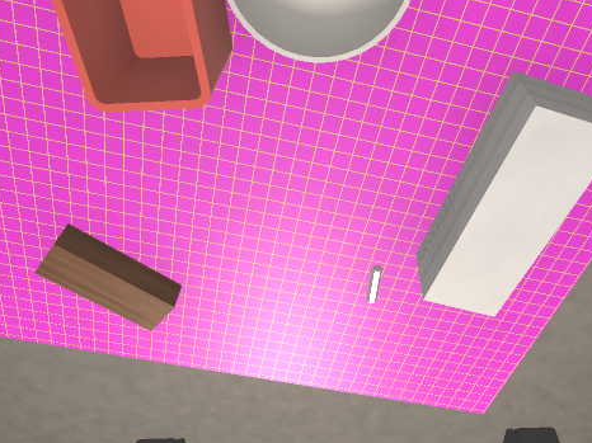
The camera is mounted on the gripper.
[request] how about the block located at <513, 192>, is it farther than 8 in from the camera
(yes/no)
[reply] Yes.
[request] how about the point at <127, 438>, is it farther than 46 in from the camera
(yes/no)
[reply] Yes.
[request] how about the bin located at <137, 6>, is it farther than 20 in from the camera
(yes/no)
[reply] No.
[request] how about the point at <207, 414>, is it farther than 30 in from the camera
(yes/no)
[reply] Yes.
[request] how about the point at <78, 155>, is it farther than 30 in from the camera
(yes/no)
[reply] No.
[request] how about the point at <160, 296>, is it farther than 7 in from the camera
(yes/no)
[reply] Yes.
